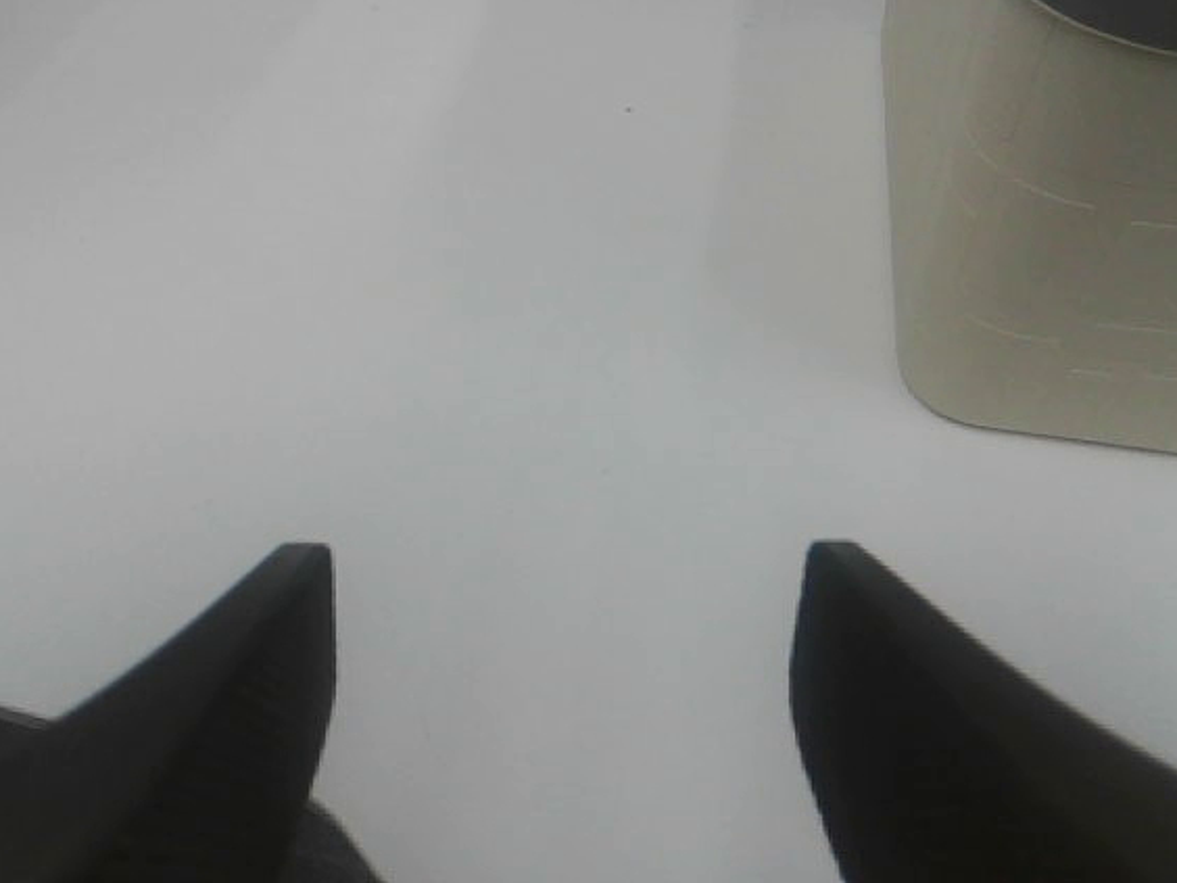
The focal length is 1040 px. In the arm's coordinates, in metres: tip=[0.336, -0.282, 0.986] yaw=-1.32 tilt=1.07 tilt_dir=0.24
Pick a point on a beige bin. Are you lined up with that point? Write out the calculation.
Beige bin: pixel (1065, 195)
Where the gripper would land, going straight down: below the image
Offset right in the image ~ 0.167 m
Offset up in the image ~ 0.198 m
Image right, in the arm's axes = (cos(yaw), sin(yaw)) = (cos(-1.32), sin(-1.32)) = (0.248, -0.969)
Image up, in the arm's axes = (-sin(yaw), cos(yaw)) = (0.969, 0.248)
Move = offset right * image right + offset up * image up = 0.167 * (0.248, -0.969) + 0.198 * (0.969, 0.248) = (0.233, -0.113) m
New position = tip + move = (0.336, -0.282) + (0.233, -0.113) = (0.569, -0.395) m
Distance to move = sqrt(0.233**2 + (-0.113)**2) = 0.259 m
Lined up (within 0.02 m)? 0.259 >= 0.02, so no
